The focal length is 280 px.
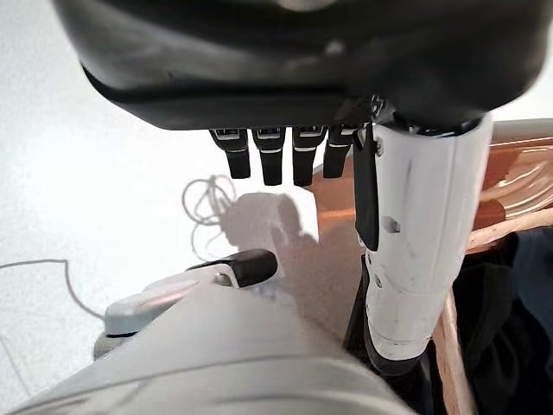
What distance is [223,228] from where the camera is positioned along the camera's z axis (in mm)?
537

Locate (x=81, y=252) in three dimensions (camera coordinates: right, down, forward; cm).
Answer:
(-35.5, 8.7, 49.0)

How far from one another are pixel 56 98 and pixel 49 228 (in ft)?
0.83

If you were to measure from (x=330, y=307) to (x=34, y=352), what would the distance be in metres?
0.51

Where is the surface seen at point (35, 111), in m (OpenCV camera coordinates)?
(-0.469, -0.170, 0.525)

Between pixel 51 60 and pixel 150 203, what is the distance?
35.4 cm

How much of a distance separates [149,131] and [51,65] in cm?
23.1

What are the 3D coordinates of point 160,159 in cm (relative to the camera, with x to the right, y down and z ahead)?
(-24.1, -8.3, 54.4)

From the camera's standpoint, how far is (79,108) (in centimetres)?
54.0

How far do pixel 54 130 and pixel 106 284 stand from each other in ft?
1.00

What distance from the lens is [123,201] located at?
1.695 ft

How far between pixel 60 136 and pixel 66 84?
10.9cm

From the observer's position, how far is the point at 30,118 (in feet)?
1.71

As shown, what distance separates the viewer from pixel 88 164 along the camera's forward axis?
0.52 meters

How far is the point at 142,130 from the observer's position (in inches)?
21.64

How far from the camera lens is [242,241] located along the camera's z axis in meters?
0.54

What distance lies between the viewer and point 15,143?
0.51 metres

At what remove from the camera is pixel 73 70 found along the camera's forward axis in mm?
552
